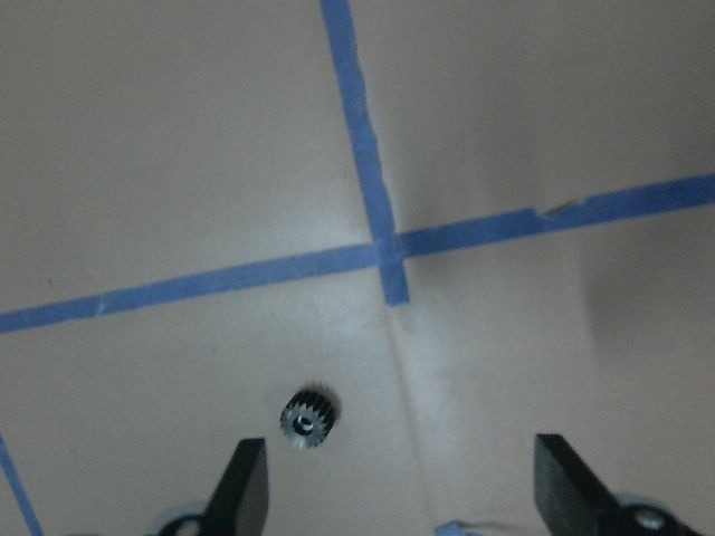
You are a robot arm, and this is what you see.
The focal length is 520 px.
(1) What is the depth gap between the gripper fingertips and the small black toothed bearing gear, along the approach direction only? Reply in plain English.
Solution: The small black toothed bearing gear: 0.058 meters.
(2) How far apart sideways are the gripper tips and the small black toothed bearing gear, and in what direction? Reply in plain English.
Solution: 0.033 meters to the left.
